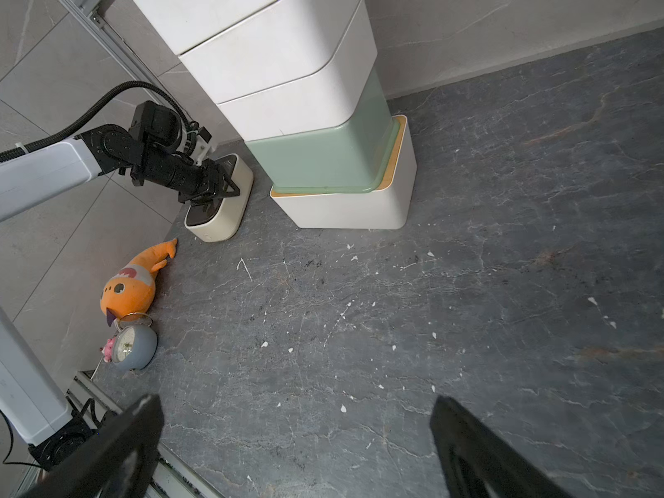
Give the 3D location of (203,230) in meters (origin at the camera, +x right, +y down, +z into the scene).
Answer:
(-0.284, -0.038, 0.581)

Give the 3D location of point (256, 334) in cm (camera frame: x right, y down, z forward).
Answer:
(-13.1, 13.5, 46.2)

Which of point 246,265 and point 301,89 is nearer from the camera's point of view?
point 301,89

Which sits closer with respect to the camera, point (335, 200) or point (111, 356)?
point (335, 200)

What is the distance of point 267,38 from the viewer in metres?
0.235

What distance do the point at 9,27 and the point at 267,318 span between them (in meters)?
0.781

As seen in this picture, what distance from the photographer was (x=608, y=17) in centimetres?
45.2

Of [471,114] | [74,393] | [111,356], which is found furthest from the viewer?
[74,393]

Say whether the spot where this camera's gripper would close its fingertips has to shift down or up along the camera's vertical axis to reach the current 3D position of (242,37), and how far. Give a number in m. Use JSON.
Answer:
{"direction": "up", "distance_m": 0.225}

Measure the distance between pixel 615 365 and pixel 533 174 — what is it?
0.223 metres

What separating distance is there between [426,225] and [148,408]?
0.404m

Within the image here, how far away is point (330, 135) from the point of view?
313 millimetres

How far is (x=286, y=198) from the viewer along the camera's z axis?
44.3 centimetres

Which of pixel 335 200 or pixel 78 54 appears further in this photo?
pixel 78 54

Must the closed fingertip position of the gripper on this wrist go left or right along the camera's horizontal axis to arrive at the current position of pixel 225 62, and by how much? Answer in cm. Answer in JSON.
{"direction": "left", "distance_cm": 9.7}

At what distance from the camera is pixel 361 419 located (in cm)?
34.5

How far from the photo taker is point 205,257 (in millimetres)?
616

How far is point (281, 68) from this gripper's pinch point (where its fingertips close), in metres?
0.265

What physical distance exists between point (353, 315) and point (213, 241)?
0.383m

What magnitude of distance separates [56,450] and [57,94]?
0.689 metres

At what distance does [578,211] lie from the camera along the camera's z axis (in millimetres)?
362

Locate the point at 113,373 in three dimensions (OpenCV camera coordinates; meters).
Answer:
(-0.487, 0.258, 0.566)

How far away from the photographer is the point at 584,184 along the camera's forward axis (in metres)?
0.374

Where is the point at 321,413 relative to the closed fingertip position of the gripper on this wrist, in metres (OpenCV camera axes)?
(-0.005, 0.150, 0.270)

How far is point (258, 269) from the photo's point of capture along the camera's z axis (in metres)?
0.529

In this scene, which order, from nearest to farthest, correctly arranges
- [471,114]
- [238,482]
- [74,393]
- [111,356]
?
1. [238,482]
2. [471,114]
3. [111,356]
4. [74,393]

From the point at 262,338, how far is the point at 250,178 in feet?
1.180
